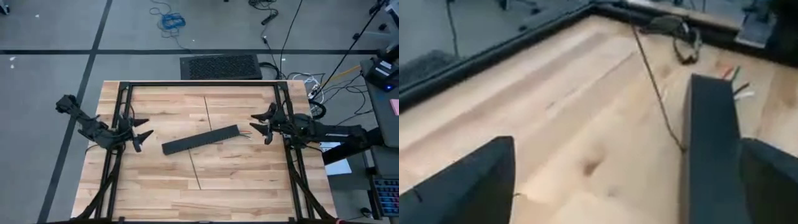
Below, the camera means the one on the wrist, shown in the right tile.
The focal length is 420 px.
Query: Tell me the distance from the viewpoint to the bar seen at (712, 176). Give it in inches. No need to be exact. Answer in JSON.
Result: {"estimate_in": 14}
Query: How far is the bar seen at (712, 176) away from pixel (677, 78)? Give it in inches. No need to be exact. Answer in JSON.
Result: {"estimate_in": 11}
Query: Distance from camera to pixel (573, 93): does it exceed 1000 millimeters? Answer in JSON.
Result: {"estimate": false}
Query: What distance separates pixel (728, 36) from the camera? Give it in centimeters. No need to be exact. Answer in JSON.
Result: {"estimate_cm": 74}
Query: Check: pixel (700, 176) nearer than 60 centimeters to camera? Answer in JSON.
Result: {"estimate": true}
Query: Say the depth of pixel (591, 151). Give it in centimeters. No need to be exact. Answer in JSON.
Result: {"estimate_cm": 44}
